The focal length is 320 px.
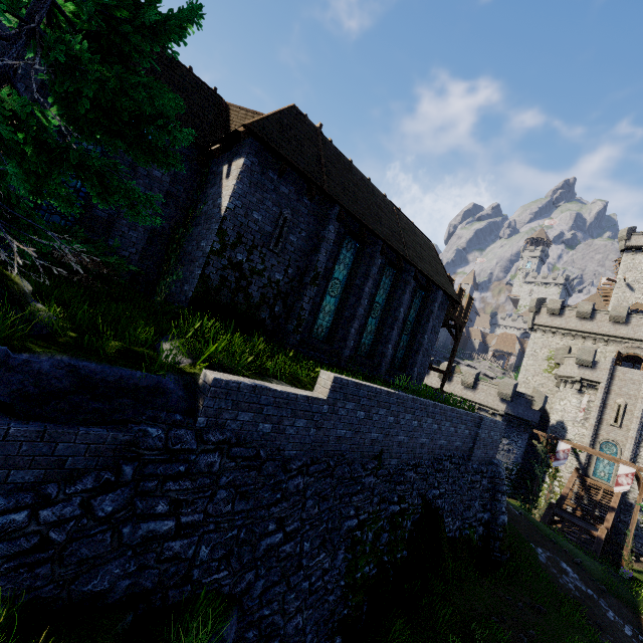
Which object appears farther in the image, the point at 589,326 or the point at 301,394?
the point at 589,326

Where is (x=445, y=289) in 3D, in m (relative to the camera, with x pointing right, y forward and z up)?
(7.16, 18.56, 1.83)

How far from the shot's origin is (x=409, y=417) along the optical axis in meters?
10.5

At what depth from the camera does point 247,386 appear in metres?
6.29

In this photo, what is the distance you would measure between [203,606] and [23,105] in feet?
25.6

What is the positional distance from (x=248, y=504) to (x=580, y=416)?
128 ft

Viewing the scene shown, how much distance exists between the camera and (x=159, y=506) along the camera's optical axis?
523 centimetres

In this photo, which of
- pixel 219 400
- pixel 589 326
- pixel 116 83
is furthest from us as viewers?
pixel 589 326

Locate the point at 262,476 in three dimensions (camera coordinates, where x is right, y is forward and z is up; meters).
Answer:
(-1.25, 6.84, -3.30)

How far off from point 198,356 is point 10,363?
313 cm

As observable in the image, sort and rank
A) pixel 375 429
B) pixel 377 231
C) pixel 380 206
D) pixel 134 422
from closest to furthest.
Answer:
pixel 134 422, pixel 375 429, pixel 377 231, pixel 380 206

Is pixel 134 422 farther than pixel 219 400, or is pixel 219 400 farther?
pixel 219 400

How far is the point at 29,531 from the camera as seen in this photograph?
414 cm

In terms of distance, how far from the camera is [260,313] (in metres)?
11.5

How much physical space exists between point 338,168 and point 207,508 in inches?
505

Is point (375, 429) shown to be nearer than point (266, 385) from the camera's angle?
No

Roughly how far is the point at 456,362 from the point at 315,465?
7694 centimetres

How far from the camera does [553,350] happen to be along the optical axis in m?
39.5

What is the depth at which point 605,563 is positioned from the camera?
71.2ft

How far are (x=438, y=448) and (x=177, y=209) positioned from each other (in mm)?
13304

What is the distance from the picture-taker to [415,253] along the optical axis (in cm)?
1712

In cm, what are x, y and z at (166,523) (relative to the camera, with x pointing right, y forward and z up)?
(-256, 530, -334)

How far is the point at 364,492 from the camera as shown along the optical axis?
9133 mm
